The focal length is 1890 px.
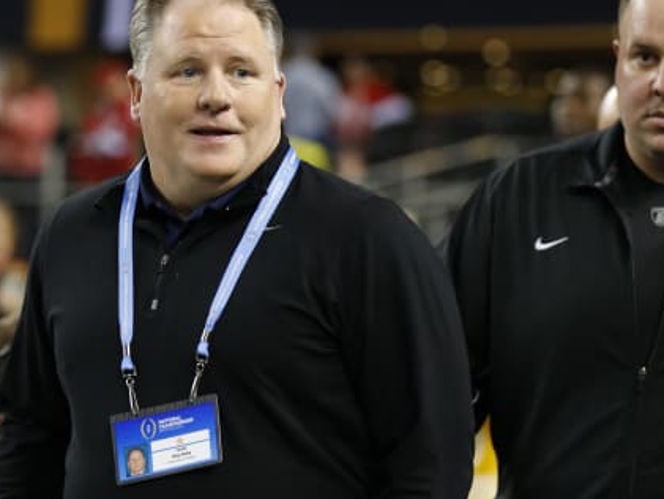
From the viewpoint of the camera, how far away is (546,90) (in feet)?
72.6

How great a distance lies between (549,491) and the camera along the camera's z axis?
373cm

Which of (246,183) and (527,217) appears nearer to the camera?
(246,183)

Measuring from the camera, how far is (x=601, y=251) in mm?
3768

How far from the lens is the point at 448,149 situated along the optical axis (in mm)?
15504

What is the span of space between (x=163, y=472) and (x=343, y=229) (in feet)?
1.66

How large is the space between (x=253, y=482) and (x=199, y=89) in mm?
665

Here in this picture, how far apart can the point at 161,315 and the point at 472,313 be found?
874mm

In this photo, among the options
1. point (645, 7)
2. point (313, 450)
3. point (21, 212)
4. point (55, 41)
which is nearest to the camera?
point (313, 450)

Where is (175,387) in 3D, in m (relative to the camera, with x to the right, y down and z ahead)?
(-0.26, 0.23, 3.17)

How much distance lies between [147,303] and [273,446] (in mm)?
332

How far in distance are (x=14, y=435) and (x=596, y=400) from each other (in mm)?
1123

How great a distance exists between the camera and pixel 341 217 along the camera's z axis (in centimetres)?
320

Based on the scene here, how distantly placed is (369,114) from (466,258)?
37.1 ft

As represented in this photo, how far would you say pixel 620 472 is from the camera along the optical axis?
365cm

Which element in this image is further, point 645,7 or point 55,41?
point 55,41

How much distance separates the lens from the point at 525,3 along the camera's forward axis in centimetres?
1799

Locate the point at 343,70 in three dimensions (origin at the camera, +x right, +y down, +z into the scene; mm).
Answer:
(125, -2026, 21334)

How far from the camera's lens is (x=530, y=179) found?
3.95 metres

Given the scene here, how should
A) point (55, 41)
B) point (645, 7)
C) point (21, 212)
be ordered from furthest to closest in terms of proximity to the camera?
point (55, 41), point (21, 212), point (645, 7)

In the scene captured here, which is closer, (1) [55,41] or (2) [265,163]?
(2) [265,163]

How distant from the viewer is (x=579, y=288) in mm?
3740

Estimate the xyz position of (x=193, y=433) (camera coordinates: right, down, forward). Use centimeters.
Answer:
(-23, 31, 314)
